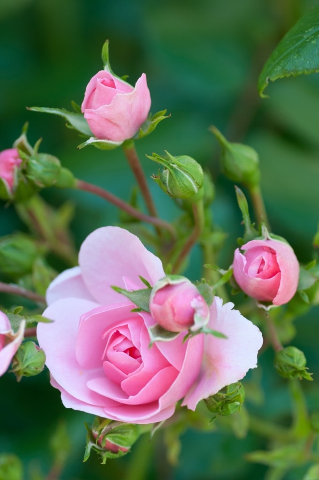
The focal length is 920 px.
Let me check the distance from the pale pink outer petal seen at column 224, row 352 to the pink rose seen at column 122, row 338. I need it in cm. Answer in JSON. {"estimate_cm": 3.0}
Let me check the distance from the rose bud with green sepal seen at column 267, row 270 to the pink rose bud seen at column 116, row 106. I need it in cm. Answer in JSON. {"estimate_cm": 6.5}
Let me check the distance from the small green leaflet seen at column 68, row 117 to the rose stem seen at column 124, row 206. I need it in cm. Answer in JSON. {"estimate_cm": 4.5}
I'd like to know the width of the rose stem seen at column 124, row 206. I need it in cm. Answer in JSON. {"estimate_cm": 0.3}
how wide the pink rose bud seen at column 116, row 106 is, in cm? Answer in JSON. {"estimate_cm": 1.9}
Seen from the camera, which is farther off, the pink rose seen at column 122, row 338 or the rose stem seen at column 124, row 206? Answer in JSON. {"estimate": "rose stem"}
